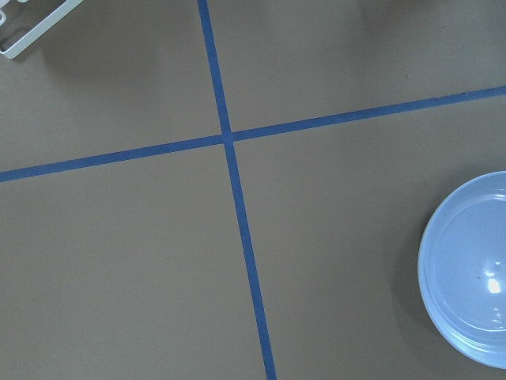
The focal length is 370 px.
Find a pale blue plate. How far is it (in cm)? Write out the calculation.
Pixel: (462, 247)
Opposite edges: (462, 185), (462, 352)
Span in pixels = 352 - 185 = 167 px
Physical span ≈ 17.0 cm
Distance = focal length · physical span / span in pixels = 370 · 17.0 / 167 = 37.7 cm
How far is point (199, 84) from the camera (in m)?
0.386
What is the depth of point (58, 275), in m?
0.370
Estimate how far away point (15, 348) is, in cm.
36.5
